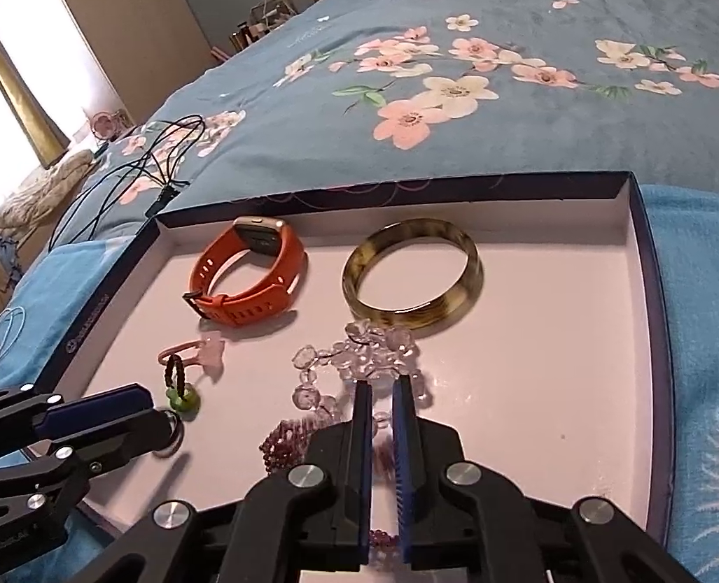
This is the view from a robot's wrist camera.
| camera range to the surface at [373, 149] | 0.411 m |
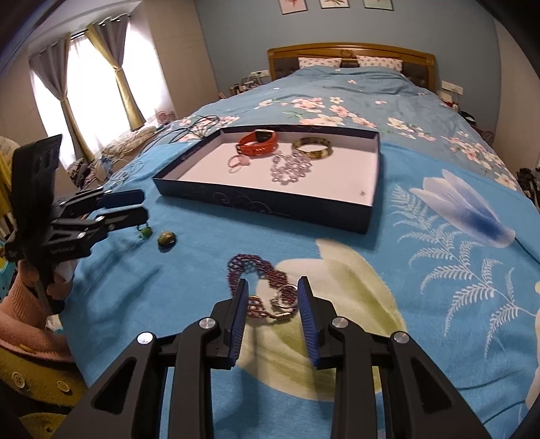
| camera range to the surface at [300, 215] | 0.192 m |
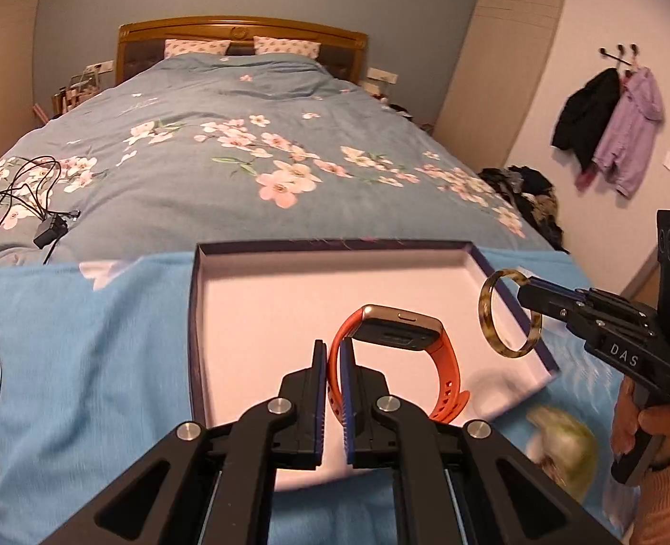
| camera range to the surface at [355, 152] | 0.817 m |
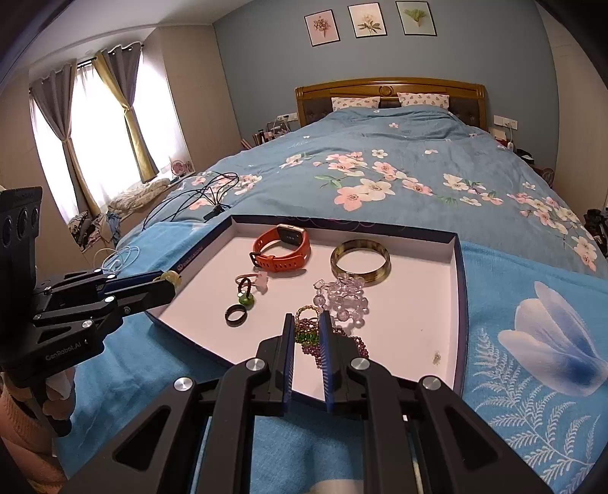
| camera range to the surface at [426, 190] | 0.523 m |
